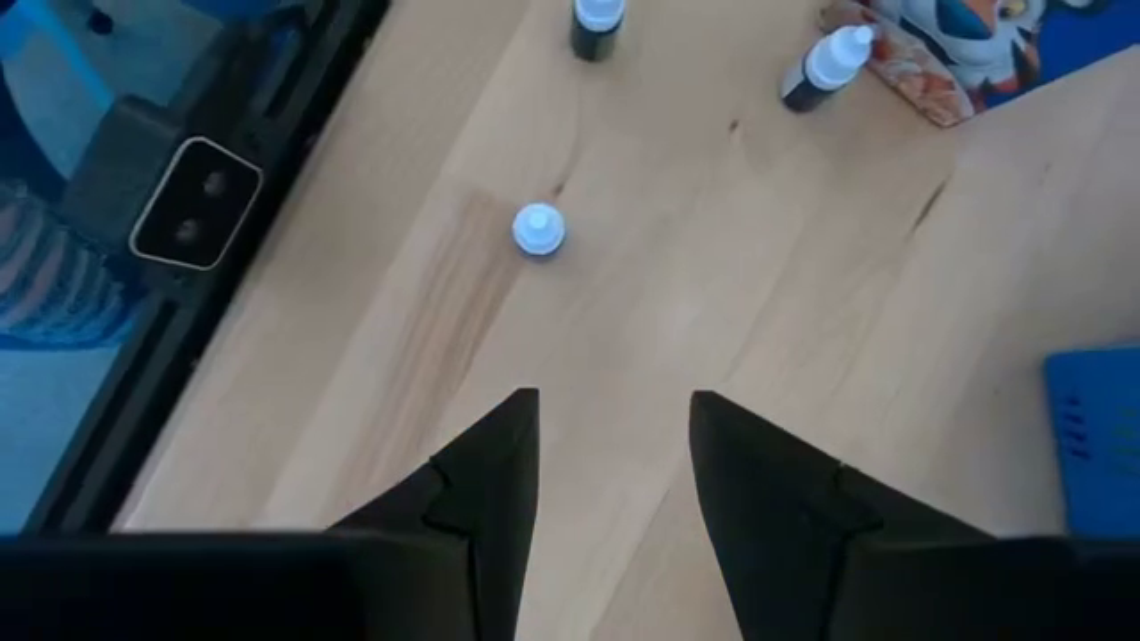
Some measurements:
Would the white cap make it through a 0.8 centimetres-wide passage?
no
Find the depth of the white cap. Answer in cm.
The distance between the lens and the white cap is 19.3 centimetres.
